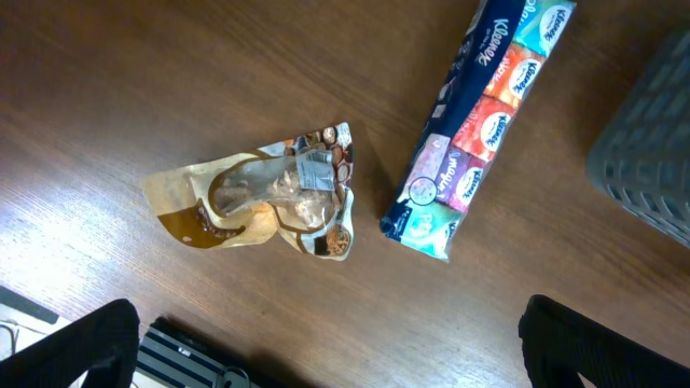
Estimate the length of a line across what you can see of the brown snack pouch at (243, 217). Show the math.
Physical size ≈ 17.6 cm
Edges: (174, 236), (349, 189)
Size in the image = √((349 − 174)² + (236 − 189)²) = 181 px
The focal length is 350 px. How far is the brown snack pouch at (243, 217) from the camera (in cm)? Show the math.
Depth = focal length × physical size / size in the image = 350 × 17.6 / 181 = 34.0 cm
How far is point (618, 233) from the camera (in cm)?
39.5
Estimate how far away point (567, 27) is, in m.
0.365
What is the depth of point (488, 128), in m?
0.323
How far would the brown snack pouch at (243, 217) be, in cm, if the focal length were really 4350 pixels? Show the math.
Depth = focal length × physical size / size in the image = 4350 × 17.6 / 181 = 423.0 cm
